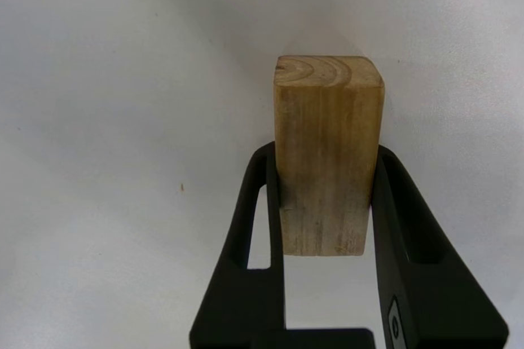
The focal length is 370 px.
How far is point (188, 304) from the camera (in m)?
0.185
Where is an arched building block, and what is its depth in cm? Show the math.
Position in the image: (327, 154)
Edges: (275, 155), (377, 155)
Size in pixels = 377 − 275 = 102 px
Physical size ≈ 2.8 cm
Distance = focal length × physical size / size in pixels = 370 × 2.8 / 102 = 10.2 cm
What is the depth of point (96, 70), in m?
0.122
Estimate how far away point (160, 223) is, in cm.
15.7
